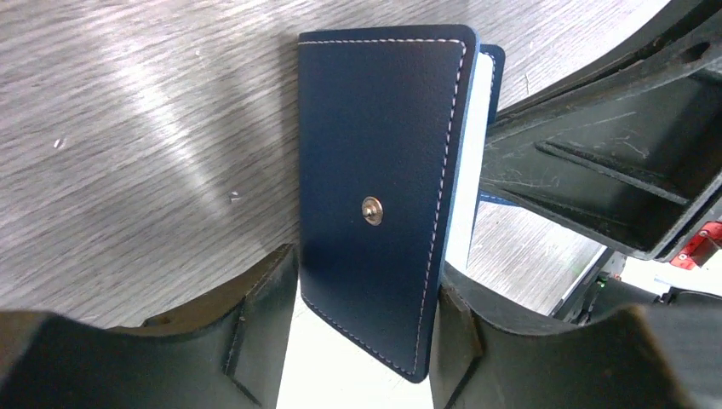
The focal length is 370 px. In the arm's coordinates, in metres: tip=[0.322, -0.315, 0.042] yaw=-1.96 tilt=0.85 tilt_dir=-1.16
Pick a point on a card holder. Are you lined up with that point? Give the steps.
Card holder: pixel (389, 95)
Going straight down, the gripper lands at: (317, 231)
Offset right in the picture ~ -0.010 m (as if seen from straight overhead; perspective puts the point's pixel right of the landing spot)
Offset up in the picture ~ 0.061 m
Picture right, in the arm's axes = (cos(yaw), sin(yaw)) = (cos(-1.96), sin(-1.96)) = (-0.379, -0.925)
Picture up, in the arm's axes = (-sin(yaw), cos(yaw)) = (0.925, -0.379)
Move = offset right * picture right + offset up * picture up = -0.010 * (-0.379, -0.925) + 0.061 * (0.925, -0.379) = (0.060, -0.014) m
Target = tip + move = (0.322, -0.315) + (0.060, -0.014) = (0.382, -0.329) m
Length of the move = sqrt(0.060**2 + (-0.014)**2) = 0.062 m
Lined up (within 0.02 m)? 0.062 >= 0.02, so no
